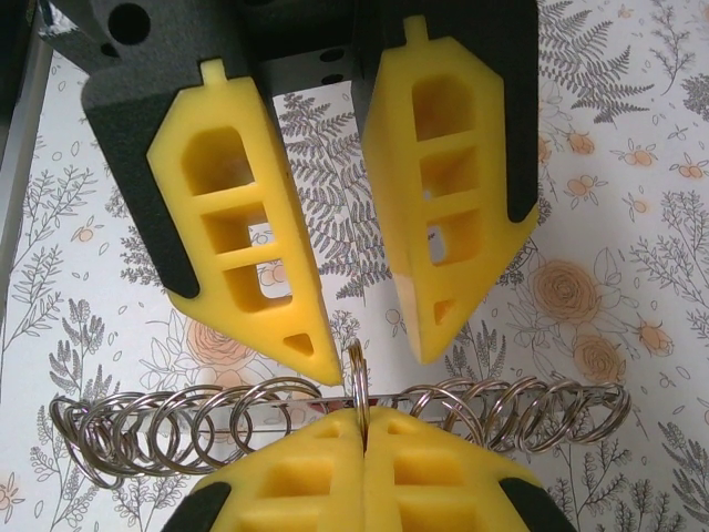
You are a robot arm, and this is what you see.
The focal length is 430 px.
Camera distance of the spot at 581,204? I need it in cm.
about 28.1 cm
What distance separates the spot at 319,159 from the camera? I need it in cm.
about 27.9 cm
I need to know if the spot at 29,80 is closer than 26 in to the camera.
yes
